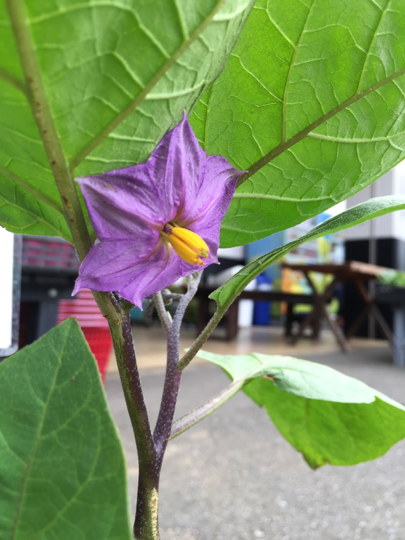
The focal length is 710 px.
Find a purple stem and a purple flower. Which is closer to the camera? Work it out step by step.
Purple stem: pixel (172, 372), depth: about 19.1 cm
Purple flower: pixel (157, 217), depth: about 17.0 cm
Depths: 17.0 < 19.1
Answer: purple flower
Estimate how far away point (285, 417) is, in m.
0.236
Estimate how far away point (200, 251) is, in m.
0.171
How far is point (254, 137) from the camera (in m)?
0.179
